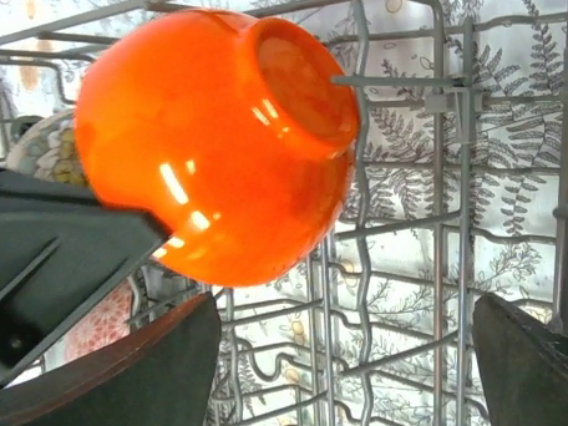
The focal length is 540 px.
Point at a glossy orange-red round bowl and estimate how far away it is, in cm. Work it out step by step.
Position in the image: (216, 118)
Edges: (127, 37), (322, 236)
Size in pixels = √((322 − 127)² + (236 − 37)²) = 279 px
True size ≈ 9.4 cm
Distance from the camera = focal length × true size ÷ size in pixels = 540 × 9.4 ÷ 279 = 18.2 cm
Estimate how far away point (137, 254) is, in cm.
17.4
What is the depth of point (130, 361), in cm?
9.4
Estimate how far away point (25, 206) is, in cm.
17.4
